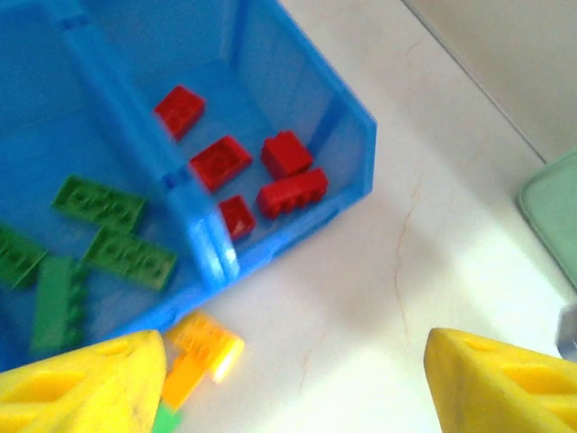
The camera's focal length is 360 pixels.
<question>If this photo were flipped horizontally, which side of the larger green brick at (x=21, y=254) would the glossy red brick at (x=225, y=158) appear on, left or right?</question>
<answer>Left.</answer>
<question>To drag a cursor across this photo from the glossy red brick at (x=225, y=158) to the smooth green brick at (x=57, y=331), which way would you move the mouse, left or right?</question>
<answer>Left.</answer>
<question>If a horizontal line swept up the image from its bottom edge, which would it touch first, the smooth green brick at (x=57, y=331) or the larger green brick at (x=21, y=254)?</question>
<answer>The smooth green brick.</answer>
